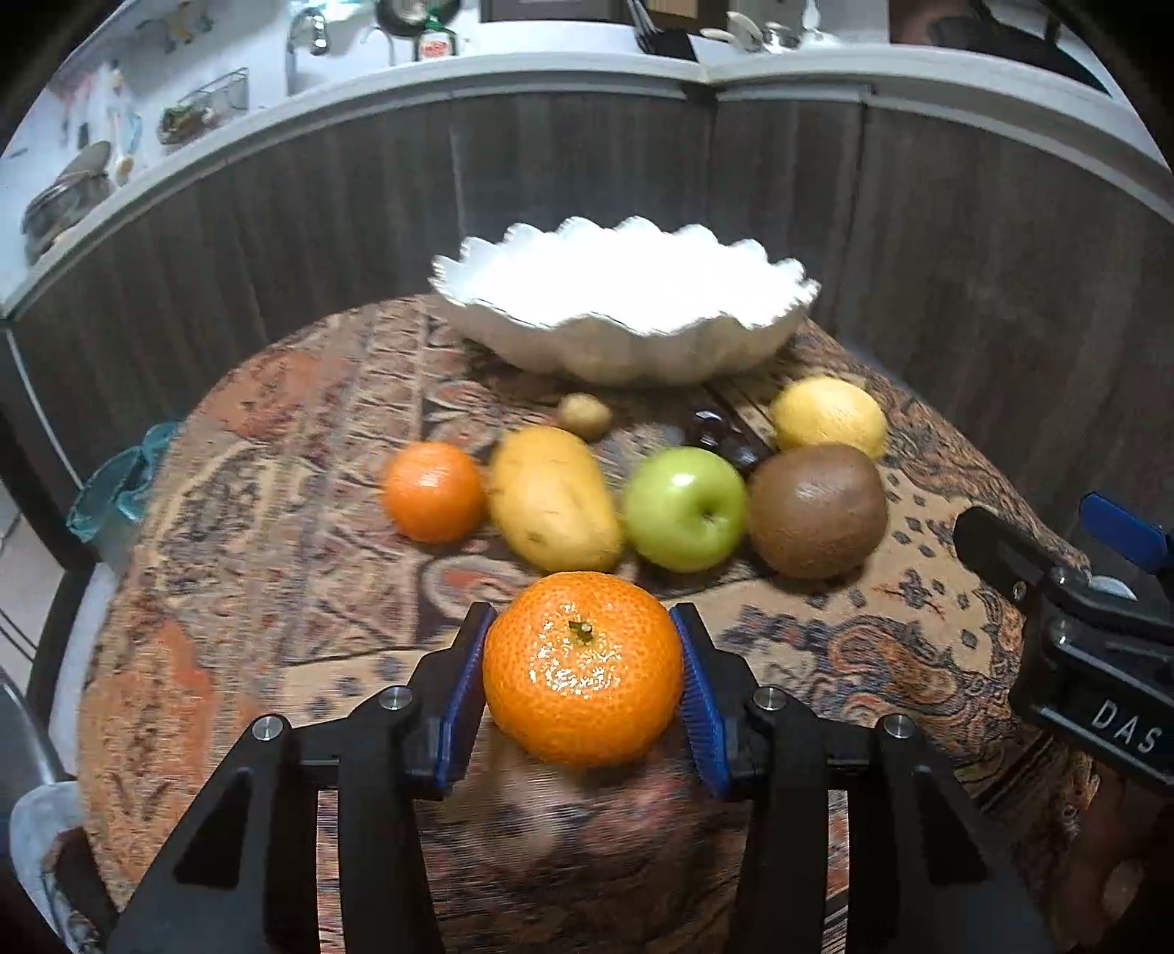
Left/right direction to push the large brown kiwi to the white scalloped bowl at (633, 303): left.
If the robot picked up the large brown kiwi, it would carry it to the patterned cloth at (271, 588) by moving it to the left in the frame.
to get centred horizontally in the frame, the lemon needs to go left.
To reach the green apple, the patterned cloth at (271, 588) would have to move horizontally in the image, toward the right.
